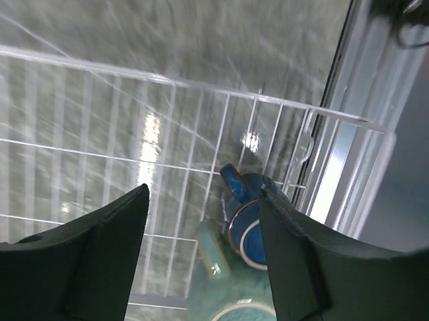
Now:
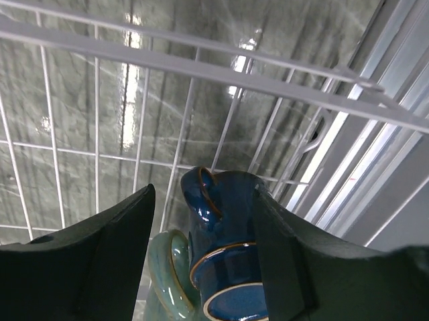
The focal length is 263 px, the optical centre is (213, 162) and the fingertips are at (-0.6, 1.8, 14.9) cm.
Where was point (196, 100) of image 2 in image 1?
[222, 136]
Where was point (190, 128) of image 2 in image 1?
[219, 156]
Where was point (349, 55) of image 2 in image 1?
[318, 103]
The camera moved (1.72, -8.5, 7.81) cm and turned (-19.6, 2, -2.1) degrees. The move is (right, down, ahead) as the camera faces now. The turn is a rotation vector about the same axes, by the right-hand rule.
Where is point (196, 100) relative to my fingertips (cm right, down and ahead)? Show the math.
Same point in image 1: (222, 136)
Lens distortion: small
Corrected for the turn = (222, 136) rotated by (19.6, -2, 2.1) degrees = (216, 38)
Shift in y = 38 - 100 = -62 px
Pixels from centre = 38 - 162 = -124 px
Depth = (focal length × move down - pixels from centre × move ahead) / shift = (263 × (-8.5) - (-124) × 7.81) / (-62) = (-2235.5 - (-968.44)) / (-62) = -1267.06 / (-62) = 20.4 cm
Right of the camera = (x - centre x) × depth / focal length = (196 - 213) × 20.4 / 263 = -1.3 cm
Down from the camera = (y - centre y) × depth / focal length = (100 - 162) × 20.4 / 263 = -4.8 cm
From the fingertips = (right, down, depth) - fingertips = (-1.3, -4.8, 20.4) - (-0.6, 1.8, 14.9) = (-0.7, -6.6, 5.5) cm
Between the fingers? no
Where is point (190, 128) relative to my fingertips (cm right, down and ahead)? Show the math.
Same point in image 1: (219, 156)
Lens distortion: small
Corrected for the turn = (219, 156) rotated by (19.6, -2, 2.1) degrees = (212, 62)
Shift in y = 62 - 128 = -66 px
Pixels from centre = 62 - 162 = -100 px
Depth = (focal length × move down - pixels from centre × move ahead) / shift = (263 × (-8.5) - (-100) × 7.81) / (-66) = (-2235.5 - (-781)) / (-66) = -1454.5 / (-66) = 22.0 cm
Right of the camera = (x - centre x) × depth / focal length = (190 - 213) × 22.0 / 263 = -1.9 cm
Down from the camera = (y - centre y) × depth / focal length = (128 - 162) × 22.0 / 263 = -2.8 cm
From the fingertips = (right, down, depth) - fingertips = (-1.9, -2.8, 22.0) - (-0.6, 1.8, 14.9) = (-1.3, -4.6, 7.1) cm
Between the fingers? no
